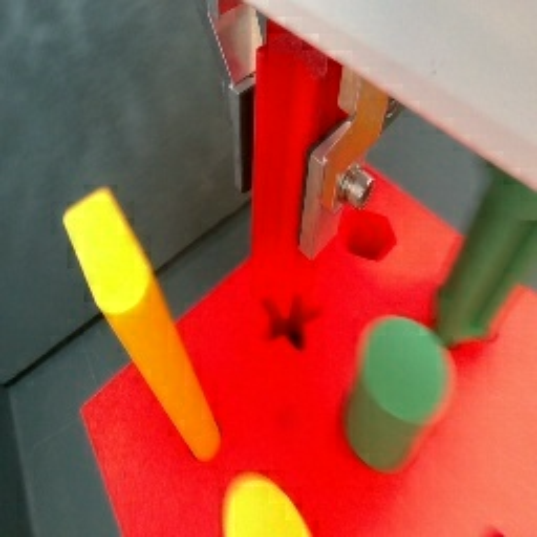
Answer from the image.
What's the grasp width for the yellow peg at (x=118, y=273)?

1.5 cm

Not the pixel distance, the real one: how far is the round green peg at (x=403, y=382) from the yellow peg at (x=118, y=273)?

10.0 cm

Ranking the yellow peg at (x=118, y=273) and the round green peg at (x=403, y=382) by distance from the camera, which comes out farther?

the round green peg

